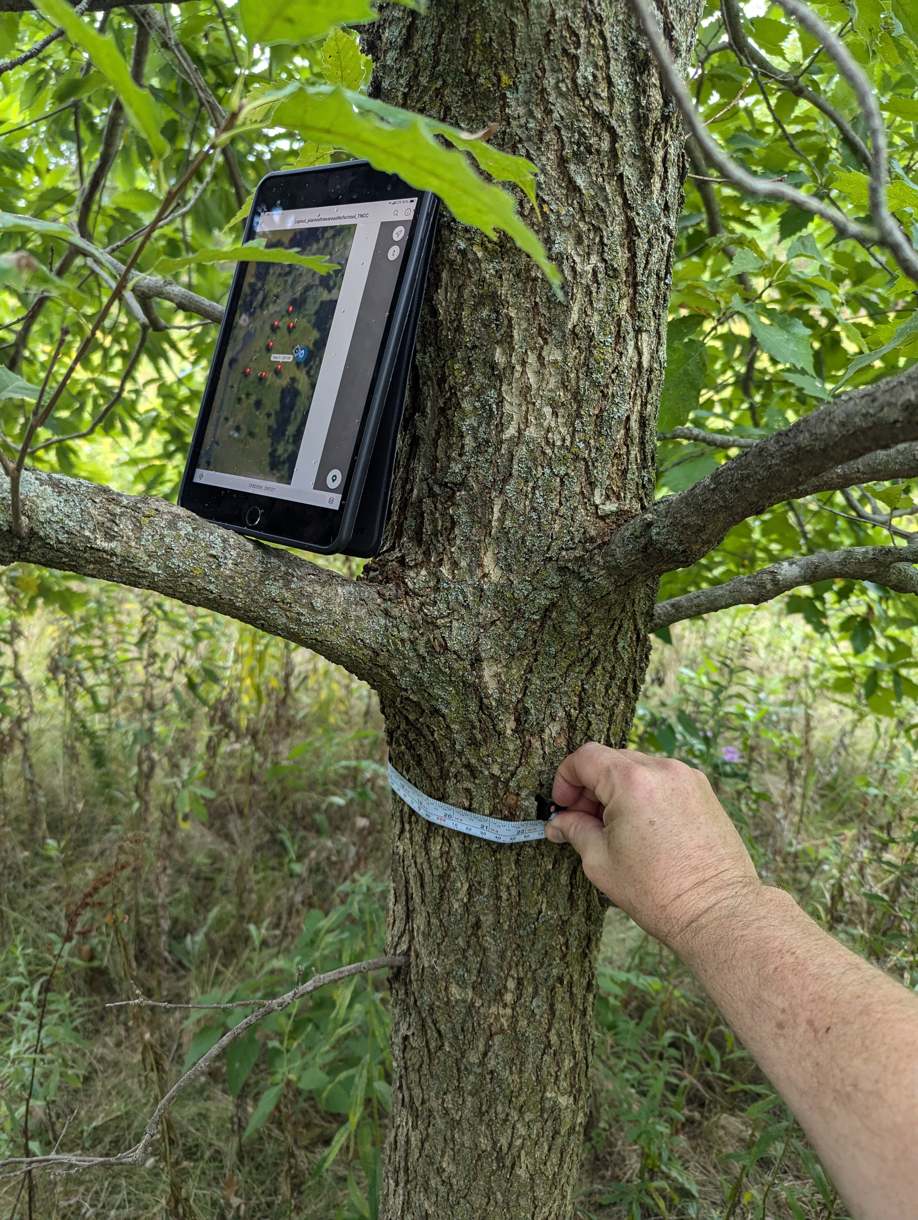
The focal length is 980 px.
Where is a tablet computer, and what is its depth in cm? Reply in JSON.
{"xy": [313, 362], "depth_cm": 53.2}
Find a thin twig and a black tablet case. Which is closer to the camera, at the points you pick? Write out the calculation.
Thin twig: at (138, 253), depth ≈ 30.6 cm
Black tablet case: at (389, 433), depth ≈ 51.5 cm
Depths: 30.6 < 51.5
Answer: thin twig
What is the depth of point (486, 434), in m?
0.52
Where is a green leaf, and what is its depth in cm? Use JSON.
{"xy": [412, 159], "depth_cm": 30.6}
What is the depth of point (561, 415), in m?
0.52
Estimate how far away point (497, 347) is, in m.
0.51
